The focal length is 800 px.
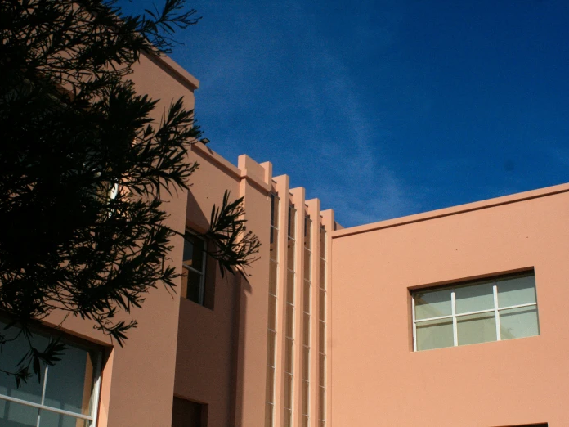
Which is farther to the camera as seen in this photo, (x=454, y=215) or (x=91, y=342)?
(x=454, y=215)

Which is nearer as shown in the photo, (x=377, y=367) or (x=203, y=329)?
(x=203, y=329)

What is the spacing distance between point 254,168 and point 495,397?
18.7 feet

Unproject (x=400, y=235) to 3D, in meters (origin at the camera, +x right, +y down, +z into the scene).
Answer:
(2.20, 0.43, 15.34)

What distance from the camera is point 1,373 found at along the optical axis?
8021 mm

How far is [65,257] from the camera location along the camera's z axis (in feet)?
16.4

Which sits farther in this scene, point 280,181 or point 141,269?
point 280,181

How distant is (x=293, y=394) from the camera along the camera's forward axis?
1380cm

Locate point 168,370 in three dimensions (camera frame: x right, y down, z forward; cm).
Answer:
(-145, 194, 998)

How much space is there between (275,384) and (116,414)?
4.78m

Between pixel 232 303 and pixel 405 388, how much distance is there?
356 cm

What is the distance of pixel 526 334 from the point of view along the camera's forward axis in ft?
44.6

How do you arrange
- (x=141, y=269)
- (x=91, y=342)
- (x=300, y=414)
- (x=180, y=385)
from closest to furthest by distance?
1. (x=141, y=269)
2. (x=91, y=342)
3. (x=180, y=385)
4. (x=300, y=414)

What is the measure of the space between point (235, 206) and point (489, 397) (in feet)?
30.1

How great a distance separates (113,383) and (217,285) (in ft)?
12.9

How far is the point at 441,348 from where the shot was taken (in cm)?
1417

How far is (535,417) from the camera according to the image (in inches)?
510

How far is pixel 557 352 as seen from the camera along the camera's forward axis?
13.1 metres

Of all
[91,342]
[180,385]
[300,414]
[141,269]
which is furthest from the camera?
[300,414]

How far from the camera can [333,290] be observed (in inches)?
616

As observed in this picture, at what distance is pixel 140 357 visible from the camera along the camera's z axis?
9564mm

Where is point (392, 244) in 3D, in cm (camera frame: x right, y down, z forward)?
(205, 59, 1537)

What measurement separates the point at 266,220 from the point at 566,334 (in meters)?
5.35
